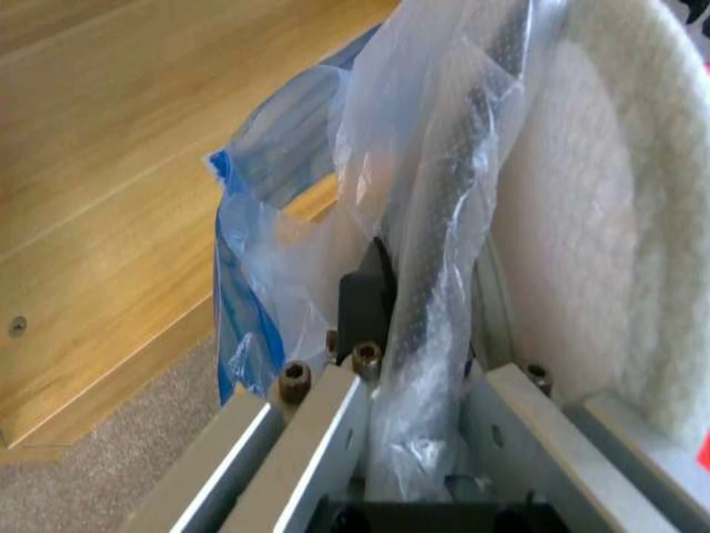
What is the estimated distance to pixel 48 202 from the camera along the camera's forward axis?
1.119ft

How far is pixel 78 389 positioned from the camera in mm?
302

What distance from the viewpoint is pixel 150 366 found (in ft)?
1.179

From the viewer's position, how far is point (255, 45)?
16.37 inches

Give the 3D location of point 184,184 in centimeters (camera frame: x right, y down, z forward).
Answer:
(-17.4, -6.6, 36.9)

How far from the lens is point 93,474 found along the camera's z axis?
1.182ft

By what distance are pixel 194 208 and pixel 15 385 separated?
0.591ft

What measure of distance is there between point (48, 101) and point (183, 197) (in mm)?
164

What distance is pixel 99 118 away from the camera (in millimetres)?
374

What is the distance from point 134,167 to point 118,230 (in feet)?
0.177

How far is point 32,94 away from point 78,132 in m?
0.060

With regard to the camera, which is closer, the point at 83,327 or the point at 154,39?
the point at 83,327

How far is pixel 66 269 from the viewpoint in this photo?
1.072 feet

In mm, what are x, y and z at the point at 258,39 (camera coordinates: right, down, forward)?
(-110, -201, 417)

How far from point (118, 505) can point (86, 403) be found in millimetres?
94

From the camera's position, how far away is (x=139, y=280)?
335 millimetres

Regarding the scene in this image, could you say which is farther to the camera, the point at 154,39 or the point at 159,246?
the point at 154,39

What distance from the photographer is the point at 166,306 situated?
1.090 ft

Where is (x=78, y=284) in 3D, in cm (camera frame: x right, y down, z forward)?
(-25.0, 1.0, 32.5)

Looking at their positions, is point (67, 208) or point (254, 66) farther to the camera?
point (254, 66)
